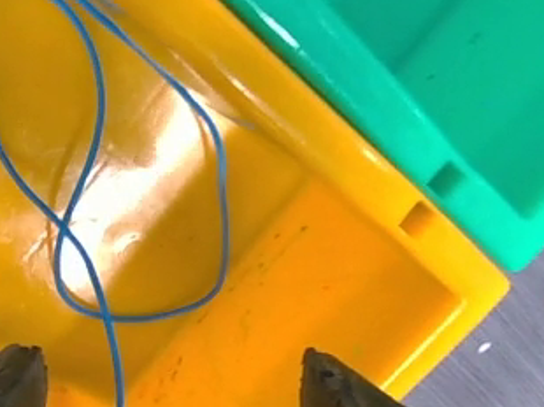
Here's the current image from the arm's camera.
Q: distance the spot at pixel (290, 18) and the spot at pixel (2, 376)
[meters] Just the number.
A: 0.081
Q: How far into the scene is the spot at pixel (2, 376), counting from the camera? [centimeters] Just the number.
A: 12.0
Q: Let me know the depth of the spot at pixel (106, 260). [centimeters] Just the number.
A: 20.4
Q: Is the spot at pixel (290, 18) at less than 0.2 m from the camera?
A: Yes
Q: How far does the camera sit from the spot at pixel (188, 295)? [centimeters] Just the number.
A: 21.9
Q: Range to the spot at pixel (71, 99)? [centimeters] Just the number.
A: 18.4
